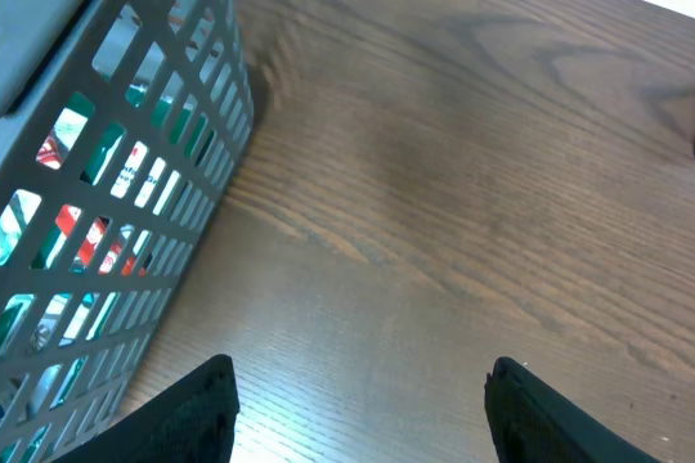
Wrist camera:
| the grey plastic lattice basket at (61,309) lateral position vs fingertips | Left 5 in. |
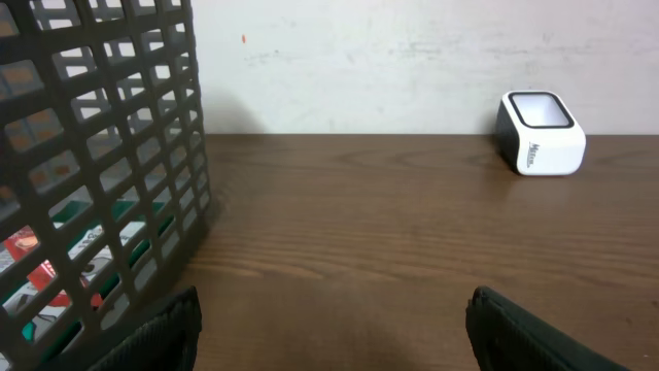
| the grey plastic lattice basket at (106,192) lateral position vs fingertips | Left 6 in. |
